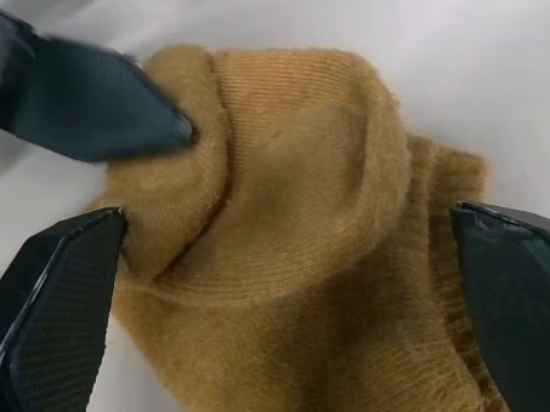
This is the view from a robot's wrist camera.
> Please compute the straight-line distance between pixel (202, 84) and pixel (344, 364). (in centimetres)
approx. 7.9 centimetres
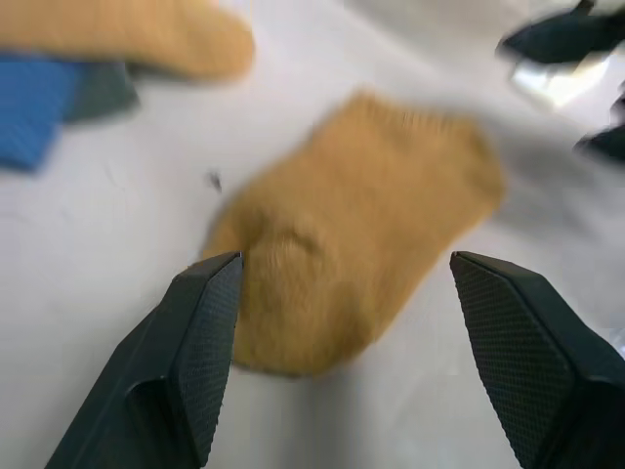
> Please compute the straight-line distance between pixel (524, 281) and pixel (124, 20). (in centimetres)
approx. 17.5 centimetres
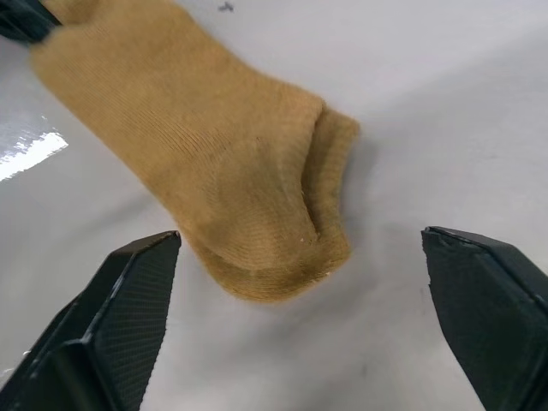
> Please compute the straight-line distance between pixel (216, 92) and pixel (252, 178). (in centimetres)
approx. 5.0 centimetres
